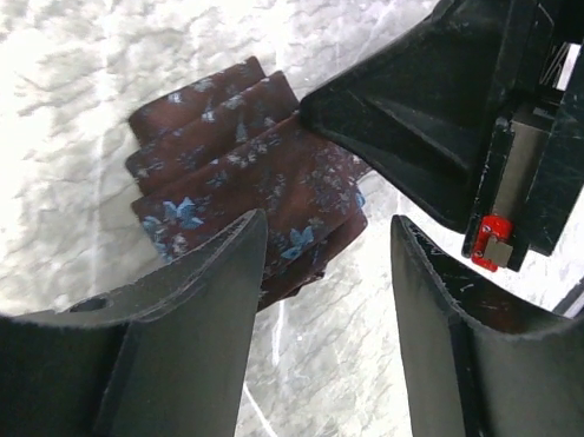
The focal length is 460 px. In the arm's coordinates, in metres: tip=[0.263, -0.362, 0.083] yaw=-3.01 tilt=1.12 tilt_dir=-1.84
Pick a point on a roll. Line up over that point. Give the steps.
Roll: at (235, 172)
Spot straight below the gripper: (279, 222)
Gap right in the picture ≈ -0.017 m
Gap up in the picture ≈ 0.017 m
Picture right, in the arm's axes = (cos(yaw), sin(yaw)) = (cos(-3.01), sin(-3.01)) = (-0.991, -0.131)
Picture up, in the arm's axes = (-sin(yaw), cos(yaw)) = (0.131, -0.991)
Move = gap right × picture right + gap up × picture up = -0.017 × (-0.991, -0.131) + 0.017 × (0.131, -0.991) = (0.019, -0.015) m
New position = tip + move = (0.263, -0.362) + (0.019, -0.015) = (0.282, -0.377) m
Length of the move = √(0.019² + (-0.015)²) = 0.024 m
Lined up before moving (within 0.02 m)? 0.024 ≥ 0.02, so no
